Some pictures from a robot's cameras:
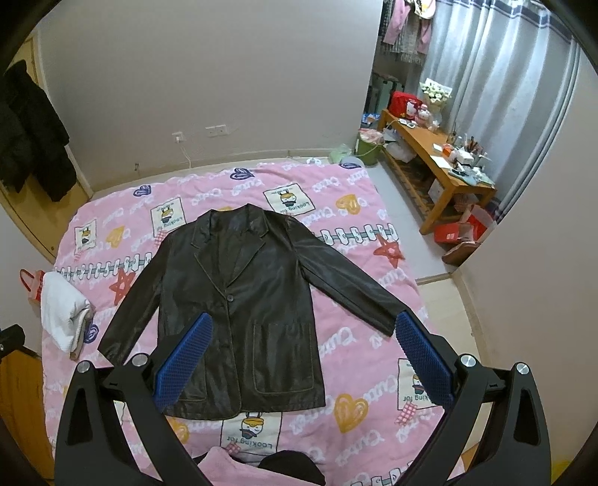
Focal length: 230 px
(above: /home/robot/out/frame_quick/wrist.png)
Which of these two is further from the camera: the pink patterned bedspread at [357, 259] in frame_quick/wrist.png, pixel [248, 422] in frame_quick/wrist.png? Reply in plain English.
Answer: The pink patterned bedspread at [357, 259] in frame_quick/wrist.png is more distant.
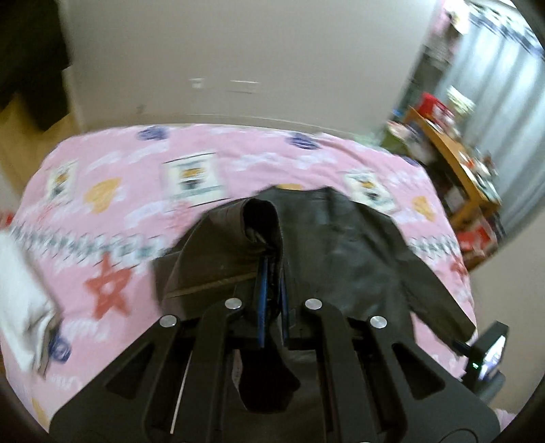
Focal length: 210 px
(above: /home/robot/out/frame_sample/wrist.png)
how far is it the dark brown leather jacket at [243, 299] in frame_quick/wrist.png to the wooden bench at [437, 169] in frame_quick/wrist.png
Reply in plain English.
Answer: My estimate is 134.6cm.
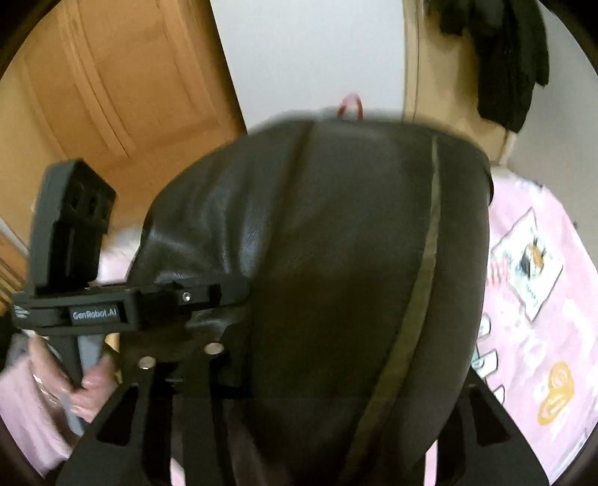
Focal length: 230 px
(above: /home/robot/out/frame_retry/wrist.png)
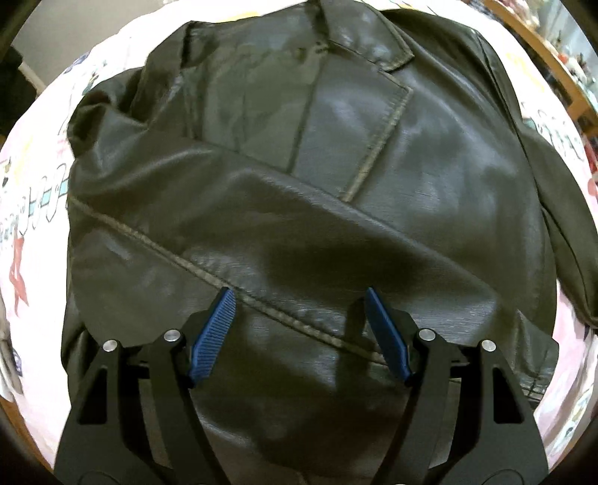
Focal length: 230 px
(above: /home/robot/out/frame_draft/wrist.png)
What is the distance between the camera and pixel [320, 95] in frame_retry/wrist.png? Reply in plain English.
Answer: I'd estimate 92.8cm.
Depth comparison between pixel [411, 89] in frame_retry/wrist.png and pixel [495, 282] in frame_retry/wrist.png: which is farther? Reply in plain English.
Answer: Pixel [411, 89] in frame_retry/wrist.png is deeper.
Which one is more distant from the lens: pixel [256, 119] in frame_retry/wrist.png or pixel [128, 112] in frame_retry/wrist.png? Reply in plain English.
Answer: Pixel [256, 119] in frame_retry/wrist.png lies farther out.
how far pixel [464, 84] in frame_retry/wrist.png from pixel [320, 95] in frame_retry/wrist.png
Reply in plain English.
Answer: Estimated: 82.8cm.
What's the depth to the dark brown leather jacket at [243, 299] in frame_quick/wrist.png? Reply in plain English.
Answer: 73.9cm.
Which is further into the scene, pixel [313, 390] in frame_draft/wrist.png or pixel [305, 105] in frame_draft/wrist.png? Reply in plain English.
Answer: Pixel [305, 105] in frame_draft/wrist.png is the farther one.
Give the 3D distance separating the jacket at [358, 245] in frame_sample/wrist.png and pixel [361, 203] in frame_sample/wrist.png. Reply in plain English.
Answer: It comes to 14.6cm.
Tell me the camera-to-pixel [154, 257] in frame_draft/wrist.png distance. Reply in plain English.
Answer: Roughly 12.6cm from the viewpoint.
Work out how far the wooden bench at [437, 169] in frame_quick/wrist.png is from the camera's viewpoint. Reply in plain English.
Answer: 122.1cm or so.
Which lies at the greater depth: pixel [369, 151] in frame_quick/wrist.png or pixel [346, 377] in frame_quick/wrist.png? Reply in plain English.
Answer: Pixel [369, 151] in frame_quick/wrist.png, by depth.
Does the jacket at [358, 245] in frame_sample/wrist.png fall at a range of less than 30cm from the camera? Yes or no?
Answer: no
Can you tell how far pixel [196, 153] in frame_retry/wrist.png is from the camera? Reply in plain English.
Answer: It's about 92.5cm away.
